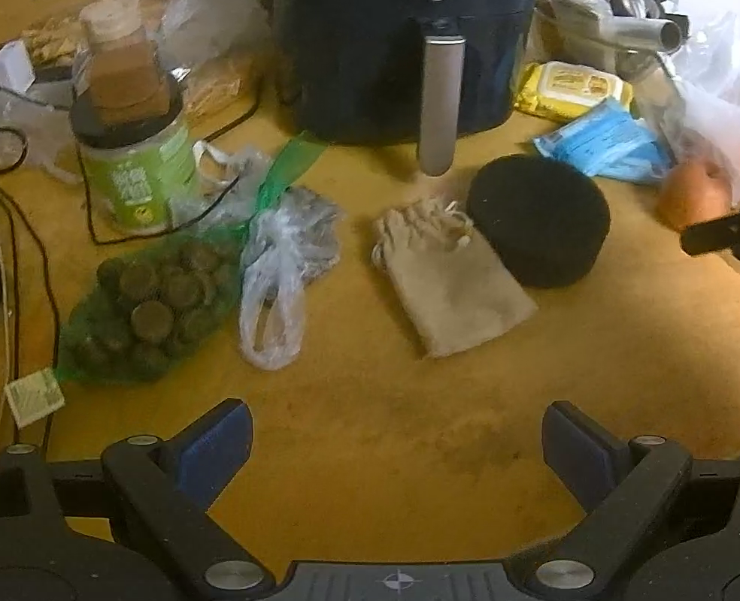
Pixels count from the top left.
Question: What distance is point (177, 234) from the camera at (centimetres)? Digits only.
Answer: 41.0

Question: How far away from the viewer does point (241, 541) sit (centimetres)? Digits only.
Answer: 31.4

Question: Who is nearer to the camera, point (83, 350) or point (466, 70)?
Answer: point (83, 350)

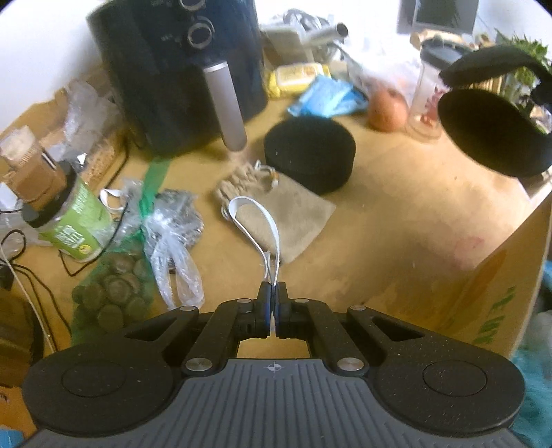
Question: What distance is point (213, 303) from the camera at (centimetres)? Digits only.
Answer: 25.6

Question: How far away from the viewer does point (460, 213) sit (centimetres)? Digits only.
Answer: 29.7

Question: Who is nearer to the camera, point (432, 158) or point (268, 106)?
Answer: point (432, 158)

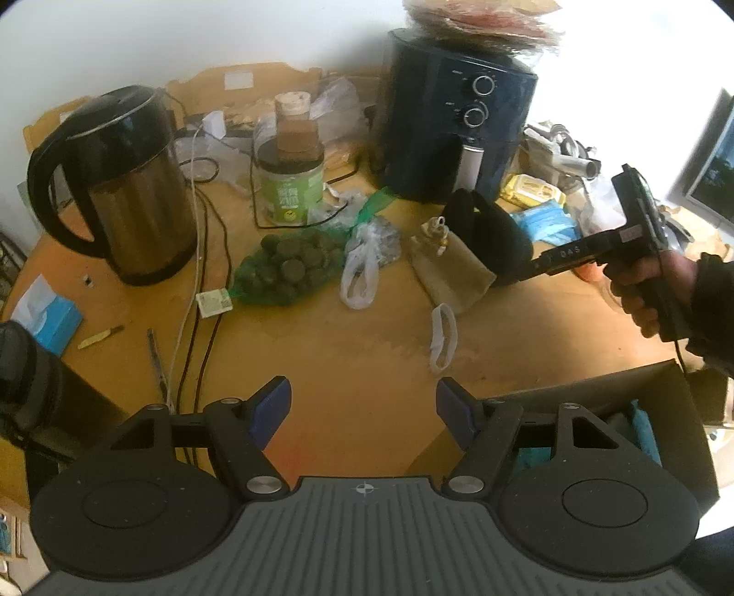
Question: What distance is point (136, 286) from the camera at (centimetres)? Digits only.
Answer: 40.8

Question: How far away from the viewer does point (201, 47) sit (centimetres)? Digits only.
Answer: 57.5

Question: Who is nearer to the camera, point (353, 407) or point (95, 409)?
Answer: point (95, 409)

